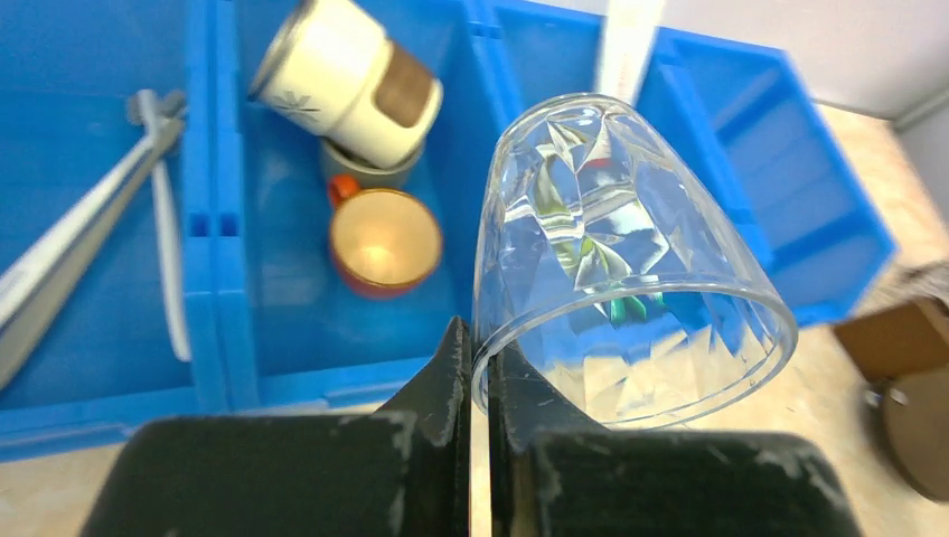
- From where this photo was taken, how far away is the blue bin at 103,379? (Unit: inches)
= 9.9
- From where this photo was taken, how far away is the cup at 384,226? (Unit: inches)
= 11.0
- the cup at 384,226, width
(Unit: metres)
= 0.064
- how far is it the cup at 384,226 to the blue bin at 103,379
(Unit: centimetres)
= 16.7
